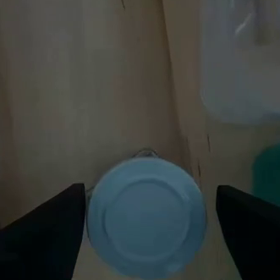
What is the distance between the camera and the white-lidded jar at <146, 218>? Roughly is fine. 0.09 m
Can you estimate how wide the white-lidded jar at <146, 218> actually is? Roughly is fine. 0.04 m
